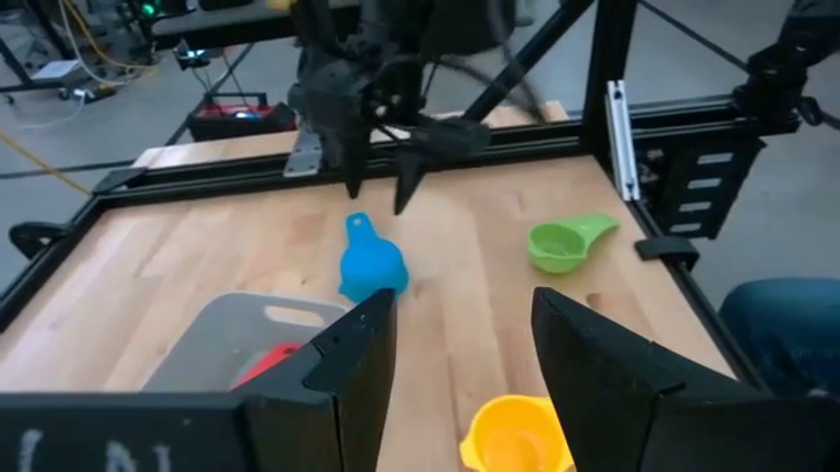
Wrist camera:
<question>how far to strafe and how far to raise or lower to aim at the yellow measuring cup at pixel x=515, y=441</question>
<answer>5.7 cm to the right, then 19.2 cm down</answer>
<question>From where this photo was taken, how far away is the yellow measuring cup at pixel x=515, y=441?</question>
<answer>31.3 cm</answer>
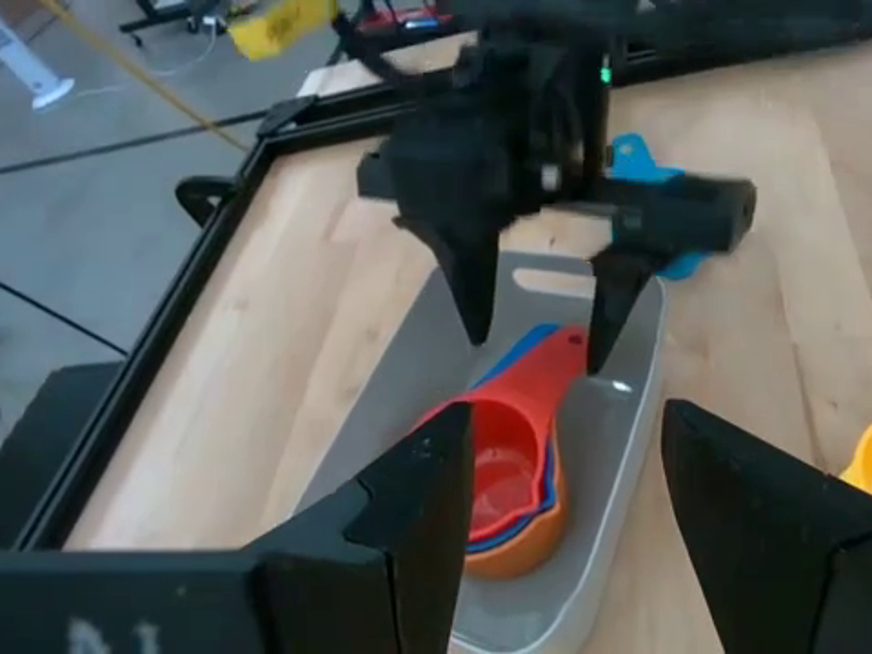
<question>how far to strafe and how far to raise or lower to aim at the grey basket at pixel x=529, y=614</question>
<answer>0.4 cm to the left, then 17.5 cm down</answer>
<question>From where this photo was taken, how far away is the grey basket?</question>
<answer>29.0 cm</answer>
